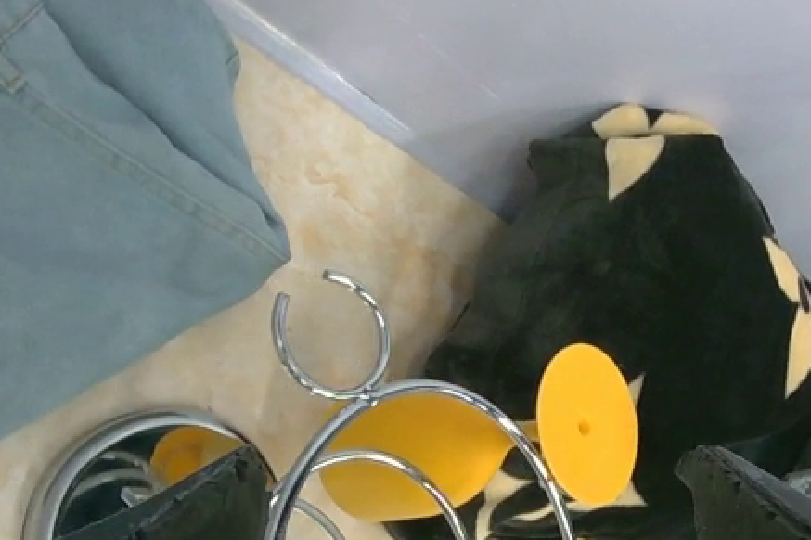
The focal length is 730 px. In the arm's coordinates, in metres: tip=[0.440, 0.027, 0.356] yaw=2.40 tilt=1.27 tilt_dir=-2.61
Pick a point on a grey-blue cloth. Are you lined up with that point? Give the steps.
Grey-blue cloth: at (71, 210)
Spot straight below the gripper: (53, 533)
Gap right in the picture ≈ -0.026 m (measured in the arm's xy plane; from this camera angle, the point appears right of the landing spot)
Gap up in the picture ≈ 0.165 m
Picture right, in the arm's axes = (cos(yaw), sin(yaw)) = (cos(2.40), sin(2.40)) = (-0.737, 0.675)
Picture up, in the arm's axes = (-sin(yaw), cos(yaw)) = (-0.675, -0.737)
Move = gap right * picture right + gap up * picture up = -0.026 * (-0.737, 0.675) + 0.165 * (-0.675, -0.737) = (-0.092, -0.139) m
Target = tip + move = (0.440, 0.027) + (-0.092, -0.139) = (0.348, -0.112) m
Length of the move = sqrt((-0.092)^2 + (-0.139)^2) = 0.167 m
Lined up (within 0.02 m)? 0.167 >= 0.02, so no
